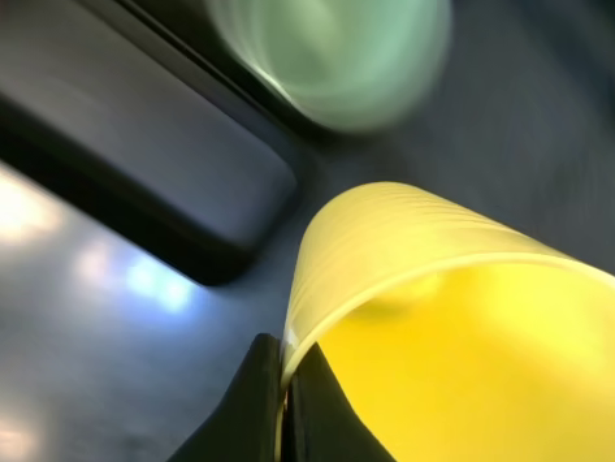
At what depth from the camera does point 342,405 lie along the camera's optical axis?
0.073m

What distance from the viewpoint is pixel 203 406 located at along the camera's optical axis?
0.901ft

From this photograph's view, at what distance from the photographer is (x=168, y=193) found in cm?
23.3

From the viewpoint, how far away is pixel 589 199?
32.8cm

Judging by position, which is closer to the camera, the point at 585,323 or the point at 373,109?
the point at 585,323

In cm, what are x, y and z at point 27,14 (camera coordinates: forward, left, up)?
(18.9, 13.5, 10.5)

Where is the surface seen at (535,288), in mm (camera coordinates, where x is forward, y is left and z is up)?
(115, -58, -15)

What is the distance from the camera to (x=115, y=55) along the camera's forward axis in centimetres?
20.6

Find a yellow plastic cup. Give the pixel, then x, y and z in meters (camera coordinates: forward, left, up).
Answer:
(479, 336), at (0.133, -0.051, -0.032)

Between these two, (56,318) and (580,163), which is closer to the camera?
(56,318)

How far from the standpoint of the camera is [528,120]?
0.293 m

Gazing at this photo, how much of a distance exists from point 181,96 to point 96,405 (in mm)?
195

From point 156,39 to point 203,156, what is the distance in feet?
0.212

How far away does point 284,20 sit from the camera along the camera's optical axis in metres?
0.228

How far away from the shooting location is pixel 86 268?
229 mm

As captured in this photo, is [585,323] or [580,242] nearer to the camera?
[585,323]

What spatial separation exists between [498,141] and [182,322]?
0.772 feet

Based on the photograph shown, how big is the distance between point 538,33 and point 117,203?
0.274 meters
